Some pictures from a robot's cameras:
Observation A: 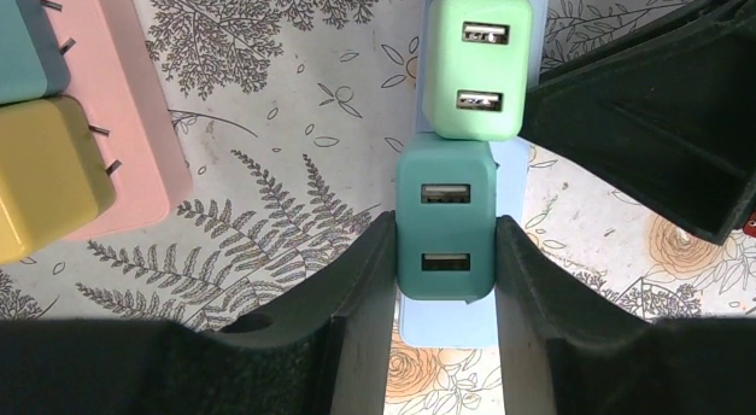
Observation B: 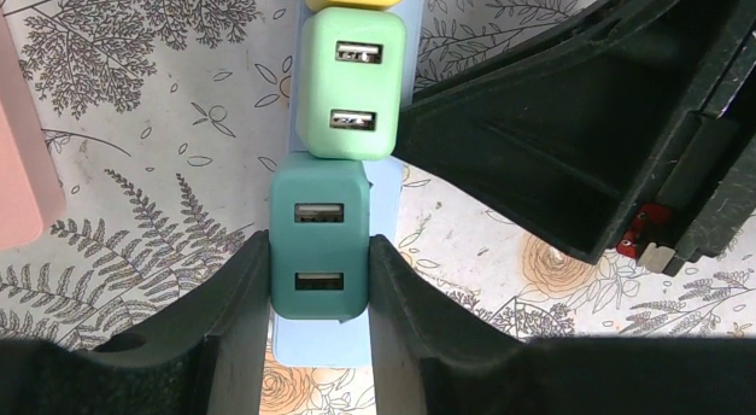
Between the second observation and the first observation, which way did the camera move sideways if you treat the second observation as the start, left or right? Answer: left
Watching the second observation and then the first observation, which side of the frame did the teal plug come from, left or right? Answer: left
